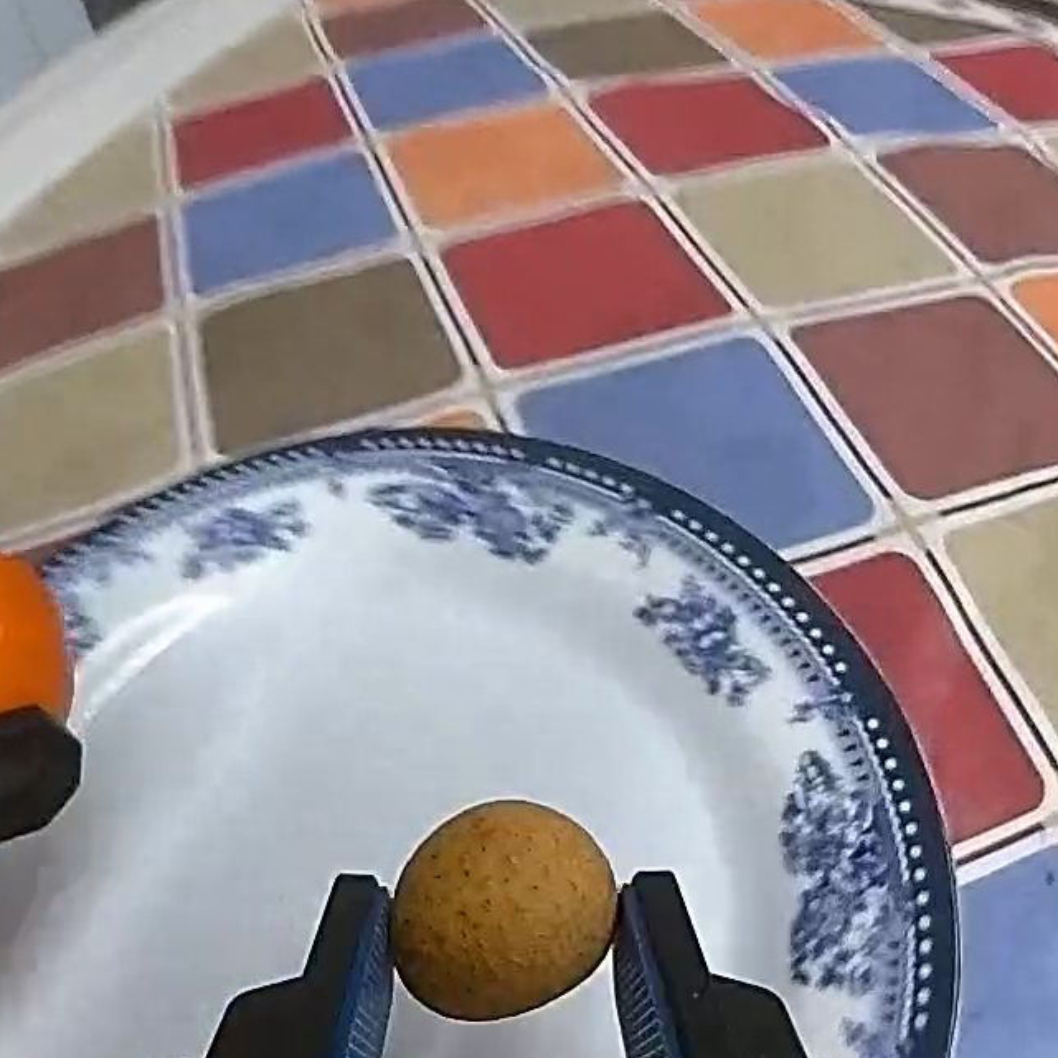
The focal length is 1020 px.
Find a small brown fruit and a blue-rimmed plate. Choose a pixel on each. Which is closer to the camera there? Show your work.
Small brown fruit: at (509, 890), depth ≈ 10.9 cm
Blue-rimmed plate: at (335, 644), depth ≈ 21.3 cm
Depths: 10.9 < 21.3
Answer: small brown fruit
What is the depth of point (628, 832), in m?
0.184
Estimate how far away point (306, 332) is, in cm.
28.0
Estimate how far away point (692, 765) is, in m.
0.189
